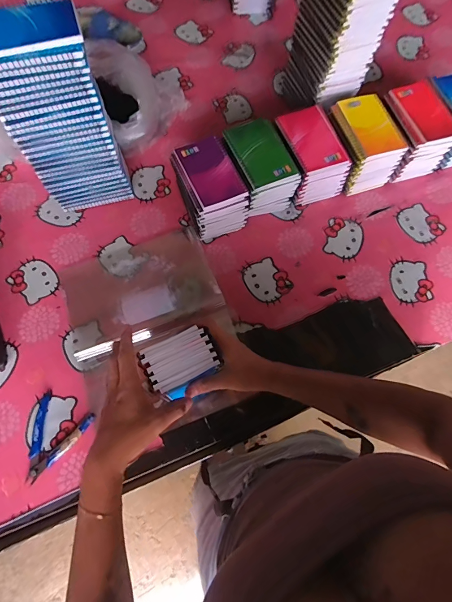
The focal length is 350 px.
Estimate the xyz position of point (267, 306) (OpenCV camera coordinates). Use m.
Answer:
(0.072, 0.010, 0.613)

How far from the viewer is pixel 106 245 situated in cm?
64.7

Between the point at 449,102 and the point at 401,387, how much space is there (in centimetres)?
55.9

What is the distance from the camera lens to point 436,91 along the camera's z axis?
26.15 inches

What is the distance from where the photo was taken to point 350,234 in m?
0.664

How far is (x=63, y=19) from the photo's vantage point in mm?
431

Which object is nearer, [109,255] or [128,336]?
[128,336]

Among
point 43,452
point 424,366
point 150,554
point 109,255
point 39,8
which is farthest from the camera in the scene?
point 424,366

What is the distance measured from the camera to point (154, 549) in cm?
127.9

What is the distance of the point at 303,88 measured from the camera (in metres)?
0.708

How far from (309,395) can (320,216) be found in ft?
1.192

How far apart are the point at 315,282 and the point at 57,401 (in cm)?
46.9

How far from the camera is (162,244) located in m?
0.649

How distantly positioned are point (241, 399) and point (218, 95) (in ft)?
2.136

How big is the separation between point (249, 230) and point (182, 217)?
128 mm

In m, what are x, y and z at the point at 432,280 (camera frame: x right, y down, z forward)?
(0.373, -0.037, 0.638)

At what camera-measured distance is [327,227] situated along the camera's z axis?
66.9 centimetres

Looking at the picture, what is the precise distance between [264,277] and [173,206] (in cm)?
22.4

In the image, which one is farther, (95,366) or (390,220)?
(390,220)

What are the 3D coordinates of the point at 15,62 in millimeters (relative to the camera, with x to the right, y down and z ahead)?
(-252, -285, 424)

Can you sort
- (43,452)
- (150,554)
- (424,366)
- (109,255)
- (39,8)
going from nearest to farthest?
(39,8), (43,452), (109,255), (150,554), (424,366)

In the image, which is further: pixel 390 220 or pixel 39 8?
pixel 390 220

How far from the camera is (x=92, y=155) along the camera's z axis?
1.882 ft
